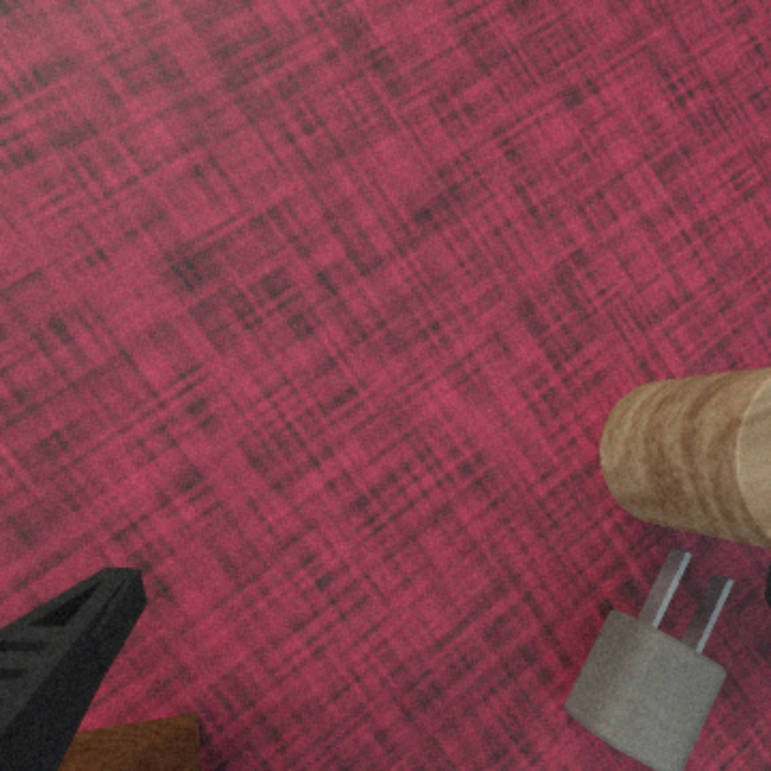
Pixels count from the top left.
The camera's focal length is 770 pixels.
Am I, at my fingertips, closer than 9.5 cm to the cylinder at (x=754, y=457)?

Yes.

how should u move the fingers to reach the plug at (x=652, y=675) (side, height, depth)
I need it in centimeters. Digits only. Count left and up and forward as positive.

(-4.0, -4.5, 2.9)

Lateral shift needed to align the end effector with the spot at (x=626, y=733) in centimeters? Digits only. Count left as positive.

-3.5

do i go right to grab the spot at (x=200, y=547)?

No.

